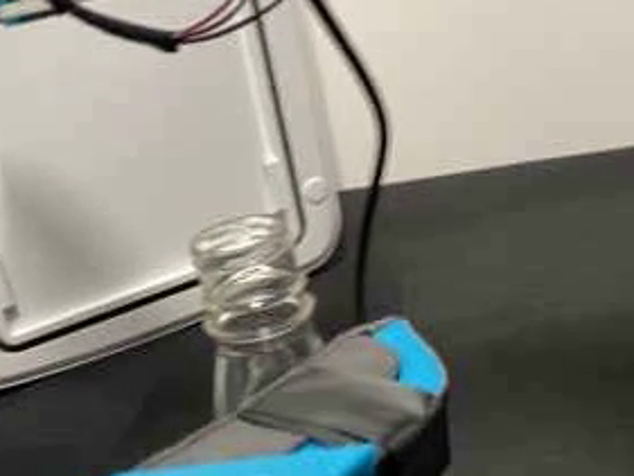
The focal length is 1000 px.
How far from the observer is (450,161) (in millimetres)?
766

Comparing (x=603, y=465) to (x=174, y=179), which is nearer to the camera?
(x=603, y=465)

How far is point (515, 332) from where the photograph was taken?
0.52 metres

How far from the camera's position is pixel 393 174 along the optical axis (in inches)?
30.46

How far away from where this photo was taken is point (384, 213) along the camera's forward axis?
2.415 feet

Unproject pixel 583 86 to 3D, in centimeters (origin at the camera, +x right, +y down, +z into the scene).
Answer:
(18.9, -10.8, 73.8)

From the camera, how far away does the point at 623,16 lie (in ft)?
2.36

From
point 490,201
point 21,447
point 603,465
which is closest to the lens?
point 603,465

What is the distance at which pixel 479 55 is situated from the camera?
2.416 ft

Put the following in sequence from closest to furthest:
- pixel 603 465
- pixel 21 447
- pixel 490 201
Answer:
pixel 603 465, pixel 21 447, pixel 490 201

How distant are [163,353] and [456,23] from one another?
324 millimetres

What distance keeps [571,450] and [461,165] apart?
0.38 metres

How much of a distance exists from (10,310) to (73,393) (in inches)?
2.40

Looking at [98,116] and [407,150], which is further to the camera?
[407,150]

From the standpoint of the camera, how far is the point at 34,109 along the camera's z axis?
556 mm

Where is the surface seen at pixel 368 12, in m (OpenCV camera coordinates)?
(0.037, -0.162, 0.732)

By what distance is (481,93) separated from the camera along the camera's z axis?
746 mm

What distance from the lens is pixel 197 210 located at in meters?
0.61

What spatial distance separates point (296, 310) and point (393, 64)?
17.31 inches

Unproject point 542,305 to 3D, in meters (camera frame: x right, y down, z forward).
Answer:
(0.119, 0.036, 0.543)

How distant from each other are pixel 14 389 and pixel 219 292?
11.62 inches

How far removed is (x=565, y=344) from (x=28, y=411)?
0.29m
